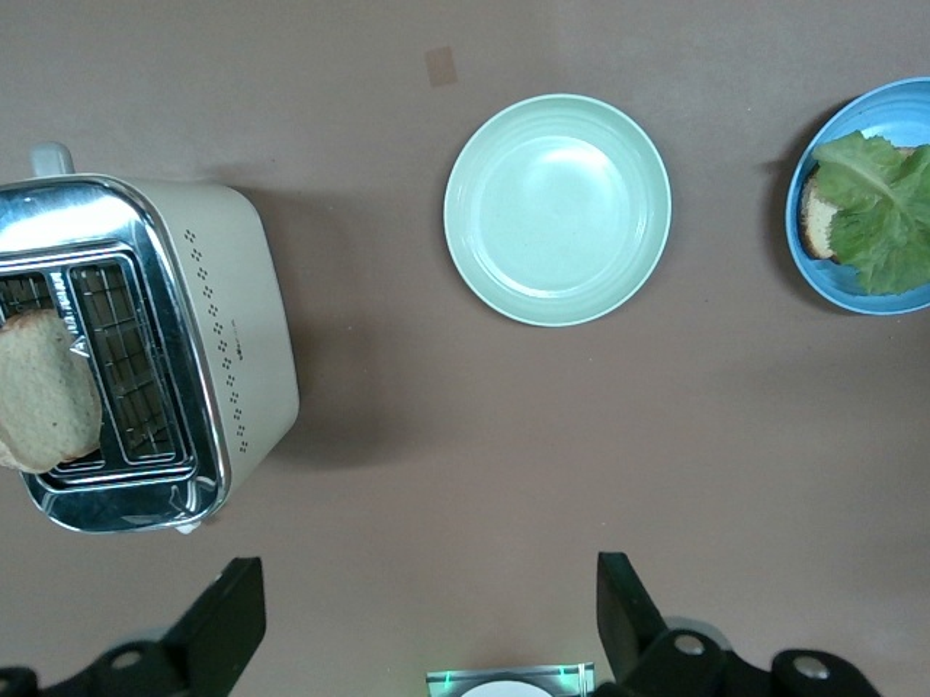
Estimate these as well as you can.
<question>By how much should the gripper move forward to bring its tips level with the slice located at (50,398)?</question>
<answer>Approximately 210 mm.</answer>
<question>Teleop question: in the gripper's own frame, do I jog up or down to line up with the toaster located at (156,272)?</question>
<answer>Up.</answer>
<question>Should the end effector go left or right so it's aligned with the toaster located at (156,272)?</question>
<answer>Left.</answer>
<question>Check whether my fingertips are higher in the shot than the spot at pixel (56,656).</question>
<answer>Yes.</answer>
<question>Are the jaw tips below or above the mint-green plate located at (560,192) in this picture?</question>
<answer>Below.</answer>
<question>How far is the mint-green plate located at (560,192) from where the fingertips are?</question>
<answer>Approximately 407 mm.</answer>
